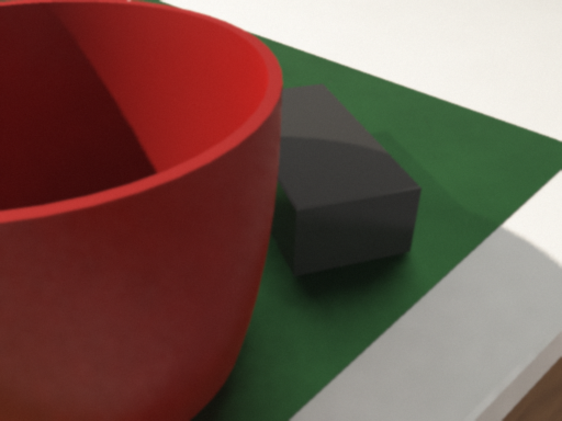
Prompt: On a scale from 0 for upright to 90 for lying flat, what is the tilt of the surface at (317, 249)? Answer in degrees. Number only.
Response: 0

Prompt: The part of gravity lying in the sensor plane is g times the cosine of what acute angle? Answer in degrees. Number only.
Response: 35

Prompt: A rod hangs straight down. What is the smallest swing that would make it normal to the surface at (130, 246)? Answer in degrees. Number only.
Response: 89

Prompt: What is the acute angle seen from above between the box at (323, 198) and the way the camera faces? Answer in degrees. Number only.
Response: 20

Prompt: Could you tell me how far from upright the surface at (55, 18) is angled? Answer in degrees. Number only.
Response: 1

